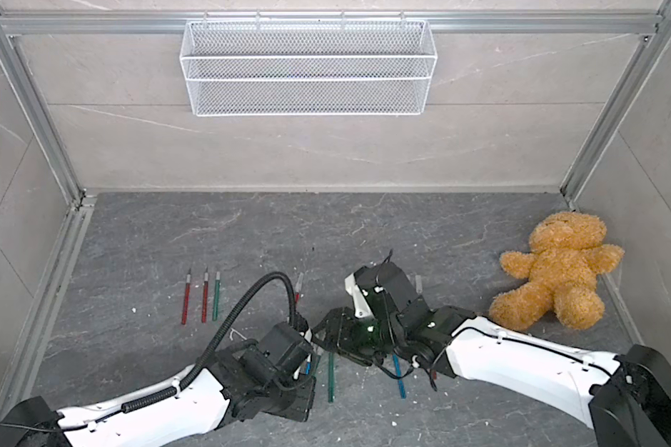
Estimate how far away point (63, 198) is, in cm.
124.3
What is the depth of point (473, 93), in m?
1.068
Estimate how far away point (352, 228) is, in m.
1.167
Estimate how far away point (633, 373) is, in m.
0.507
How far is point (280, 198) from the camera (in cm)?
122.3
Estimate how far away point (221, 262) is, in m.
1.106
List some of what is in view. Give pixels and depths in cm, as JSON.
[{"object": "white wire mesh basket", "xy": [228, 76], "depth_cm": 89.6}]
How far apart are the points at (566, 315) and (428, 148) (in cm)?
47.4
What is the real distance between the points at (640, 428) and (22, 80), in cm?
110.2
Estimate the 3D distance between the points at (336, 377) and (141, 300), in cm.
42.0
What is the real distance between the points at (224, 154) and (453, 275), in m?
0.574
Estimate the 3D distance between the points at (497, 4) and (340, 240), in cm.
54.4
